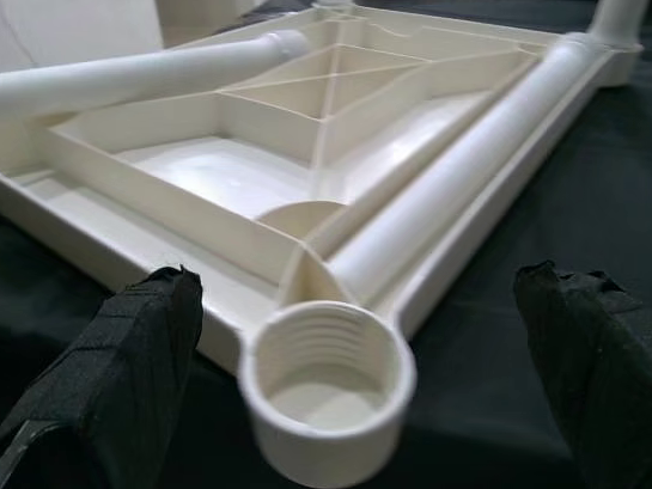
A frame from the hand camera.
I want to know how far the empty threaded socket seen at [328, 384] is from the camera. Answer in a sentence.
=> From where the picture was taken, the empty threaded socket seen at [328, 384] is about 0.172 m away.
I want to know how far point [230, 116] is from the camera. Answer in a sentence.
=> From where the picture was taken, point [230, 116] is about 0.384 m away.
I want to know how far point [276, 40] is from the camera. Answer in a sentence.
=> From where the picture was taken, point [276, 40] is about 0.444 m away.
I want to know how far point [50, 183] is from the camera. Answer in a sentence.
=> From where the picture was taken, point [50, 183] is about 0.310 m away.
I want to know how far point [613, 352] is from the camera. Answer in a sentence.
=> From where the picture was taken, point [613, 352] is about 0.073 m away.
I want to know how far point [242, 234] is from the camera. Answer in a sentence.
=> From where the picture was taken, point [242, 234] is about 0.234 m away.
